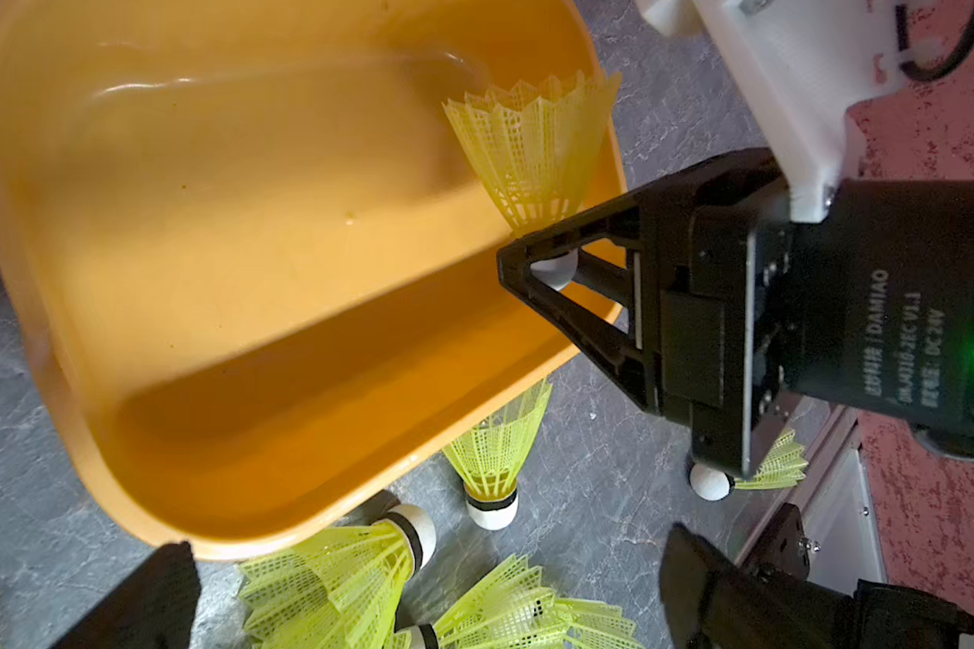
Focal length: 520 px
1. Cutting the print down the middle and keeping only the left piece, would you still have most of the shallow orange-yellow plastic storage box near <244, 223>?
yes
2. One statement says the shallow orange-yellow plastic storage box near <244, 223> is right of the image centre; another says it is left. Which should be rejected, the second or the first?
the first
